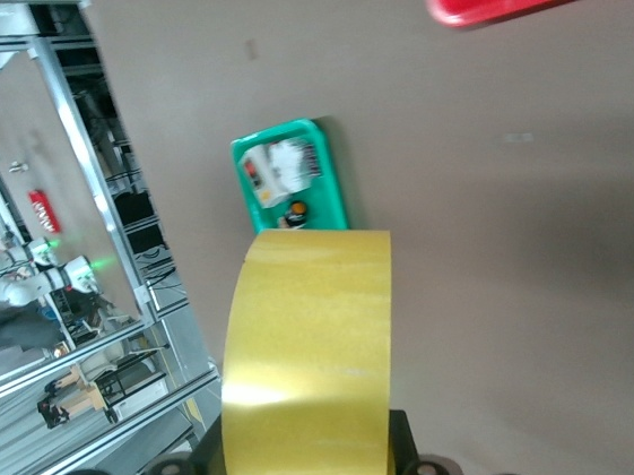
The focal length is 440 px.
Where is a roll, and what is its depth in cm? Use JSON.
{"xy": [310, 362], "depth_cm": 13.7}
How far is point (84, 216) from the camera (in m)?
2.087
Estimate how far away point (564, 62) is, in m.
0.413
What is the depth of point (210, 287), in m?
1.273
